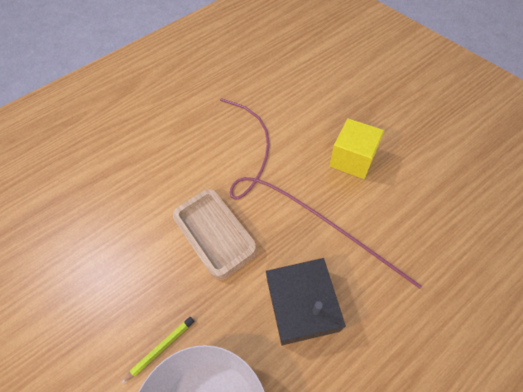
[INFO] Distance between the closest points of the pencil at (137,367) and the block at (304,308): 8.5cm
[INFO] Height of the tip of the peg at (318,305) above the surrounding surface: 2.9cm
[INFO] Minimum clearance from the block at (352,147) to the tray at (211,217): 14.4cm
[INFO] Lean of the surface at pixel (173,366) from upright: 15°
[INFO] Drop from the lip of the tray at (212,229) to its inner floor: 1.1cm
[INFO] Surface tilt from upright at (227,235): 90°
